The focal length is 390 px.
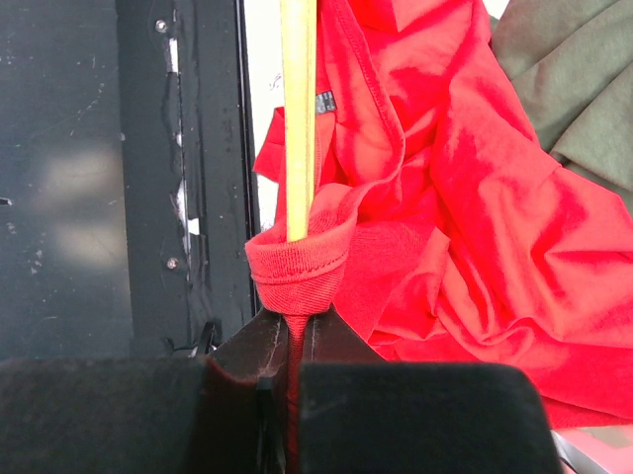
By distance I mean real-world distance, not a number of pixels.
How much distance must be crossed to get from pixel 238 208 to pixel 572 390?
312 millimetres

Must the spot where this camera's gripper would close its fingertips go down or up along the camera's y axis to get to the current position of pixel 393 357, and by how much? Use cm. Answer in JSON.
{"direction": "down", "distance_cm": 7.3}

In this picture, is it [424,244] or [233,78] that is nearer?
[424,244]

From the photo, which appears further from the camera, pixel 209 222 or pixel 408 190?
pixel 209 222

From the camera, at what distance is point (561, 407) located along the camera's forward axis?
0.28m

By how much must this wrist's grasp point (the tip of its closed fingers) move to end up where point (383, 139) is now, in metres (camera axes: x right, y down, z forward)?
(0.048, -0.086, 0.108)

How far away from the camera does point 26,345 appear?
15.31 inches

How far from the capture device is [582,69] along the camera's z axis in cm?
23.6

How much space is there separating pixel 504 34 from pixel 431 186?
11.7 cm

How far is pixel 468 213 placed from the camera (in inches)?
10.08

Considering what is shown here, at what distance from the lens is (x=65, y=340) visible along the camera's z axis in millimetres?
386

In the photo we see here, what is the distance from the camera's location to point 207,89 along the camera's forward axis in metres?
0.39

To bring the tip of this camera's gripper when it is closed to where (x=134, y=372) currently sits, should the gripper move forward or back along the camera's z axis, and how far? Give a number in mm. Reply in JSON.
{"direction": "back", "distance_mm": 115}

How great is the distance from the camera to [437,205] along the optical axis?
282 mm

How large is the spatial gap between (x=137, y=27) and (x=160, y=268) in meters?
0.25

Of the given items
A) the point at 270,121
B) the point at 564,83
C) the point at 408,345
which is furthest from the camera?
the point at 270,121

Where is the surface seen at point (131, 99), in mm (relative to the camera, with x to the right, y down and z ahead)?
(-191, -142, 390)

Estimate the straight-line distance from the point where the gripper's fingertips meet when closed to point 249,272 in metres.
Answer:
0.24

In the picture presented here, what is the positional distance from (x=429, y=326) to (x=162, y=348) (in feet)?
0.84

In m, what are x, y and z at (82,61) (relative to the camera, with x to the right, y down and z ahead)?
(-0.244, -0.183, 0.396)

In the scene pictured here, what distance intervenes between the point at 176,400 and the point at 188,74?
415mm

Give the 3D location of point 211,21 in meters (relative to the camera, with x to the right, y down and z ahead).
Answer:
(-0.109, -0.220, 0.387)

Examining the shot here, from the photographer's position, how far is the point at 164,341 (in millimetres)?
377

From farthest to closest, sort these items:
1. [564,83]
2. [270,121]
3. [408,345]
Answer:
[270,121]
[408,345]
[564,83]

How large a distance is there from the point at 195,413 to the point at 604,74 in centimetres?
29.3

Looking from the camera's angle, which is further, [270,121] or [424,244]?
[270,121]

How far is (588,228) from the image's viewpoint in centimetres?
23.5
